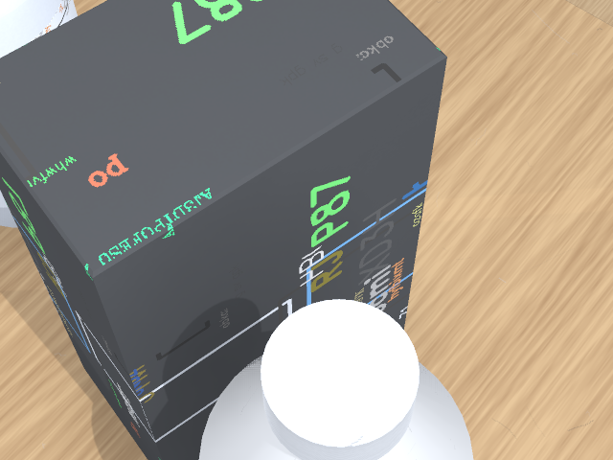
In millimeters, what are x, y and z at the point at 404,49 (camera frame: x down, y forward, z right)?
(-42, 255, 23)

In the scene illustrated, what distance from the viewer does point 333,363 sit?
0.209m

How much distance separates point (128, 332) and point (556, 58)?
0.273 m

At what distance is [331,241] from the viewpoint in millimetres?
289

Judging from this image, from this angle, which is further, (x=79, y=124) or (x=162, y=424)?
(x=162, y=424)

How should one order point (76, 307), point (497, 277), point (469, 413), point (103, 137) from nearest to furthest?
point (103, 137)
point (76, 307)
point (469, 413)
point (497, 277)

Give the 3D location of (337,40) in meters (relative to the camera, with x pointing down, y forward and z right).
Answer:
(-0.044, 0.256, 0.007)

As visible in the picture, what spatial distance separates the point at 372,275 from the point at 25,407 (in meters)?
0.143

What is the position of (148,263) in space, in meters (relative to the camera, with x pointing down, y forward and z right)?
(0.007, 0.237, -0.034)

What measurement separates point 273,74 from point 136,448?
0.584 ft

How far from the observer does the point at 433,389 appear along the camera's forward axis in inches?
9.83

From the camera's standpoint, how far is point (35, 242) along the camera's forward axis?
0.945 ft

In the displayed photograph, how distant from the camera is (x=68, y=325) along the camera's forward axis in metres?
0.347

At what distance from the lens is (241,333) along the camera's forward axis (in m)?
0.296

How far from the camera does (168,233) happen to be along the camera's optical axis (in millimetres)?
233

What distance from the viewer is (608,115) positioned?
449 millimetres

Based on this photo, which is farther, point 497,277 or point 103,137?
point 497,277

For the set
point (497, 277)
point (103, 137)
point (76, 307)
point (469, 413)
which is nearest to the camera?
point (103, 137)

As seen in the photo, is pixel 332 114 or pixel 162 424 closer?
pixel 332 114

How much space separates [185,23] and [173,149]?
0.036 metres

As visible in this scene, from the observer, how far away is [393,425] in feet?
0.664

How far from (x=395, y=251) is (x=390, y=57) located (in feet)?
0.277

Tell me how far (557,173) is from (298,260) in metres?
0.184
